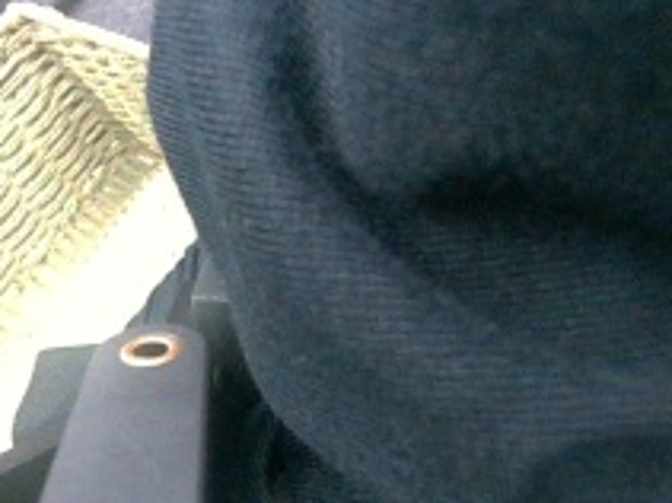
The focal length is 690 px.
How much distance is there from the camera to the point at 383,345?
6.0cm

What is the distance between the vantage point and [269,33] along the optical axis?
2.36 inches

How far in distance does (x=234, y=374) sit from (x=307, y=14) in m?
0.04

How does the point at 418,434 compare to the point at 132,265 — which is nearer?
the point at 418,434

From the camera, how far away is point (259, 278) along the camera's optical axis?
65 mm

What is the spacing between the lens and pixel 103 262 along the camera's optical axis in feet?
1.37

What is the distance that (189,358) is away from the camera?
7.9 centimetres

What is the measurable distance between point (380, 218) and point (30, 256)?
40.2 centimetres

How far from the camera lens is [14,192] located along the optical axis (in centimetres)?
39.5

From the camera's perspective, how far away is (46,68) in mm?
387

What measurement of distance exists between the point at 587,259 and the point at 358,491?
33mm

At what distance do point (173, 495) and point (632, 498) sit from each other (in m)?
0.04

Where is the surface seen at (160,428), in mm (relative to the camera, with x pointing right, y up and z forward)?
(-17, -17, 68)

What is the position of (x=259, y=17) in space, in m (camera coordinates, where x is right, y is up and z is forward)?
(-0.007, 0.020, 0.060)

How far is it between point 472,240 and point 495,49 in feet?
0.05

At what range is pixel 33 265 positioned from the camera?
1.379 feet

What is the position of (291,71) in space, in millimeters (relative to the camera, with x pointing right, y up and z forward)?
(-4, 16, 60)

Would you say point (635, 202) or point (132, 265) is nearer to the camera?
point (635, 202)

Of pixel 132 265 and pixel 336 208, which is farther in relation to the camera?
pixel 132 265

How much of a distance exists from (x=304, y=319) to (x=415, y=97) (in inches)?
0.88

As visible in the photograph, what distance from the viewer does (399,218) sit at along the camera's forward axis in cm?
6.0
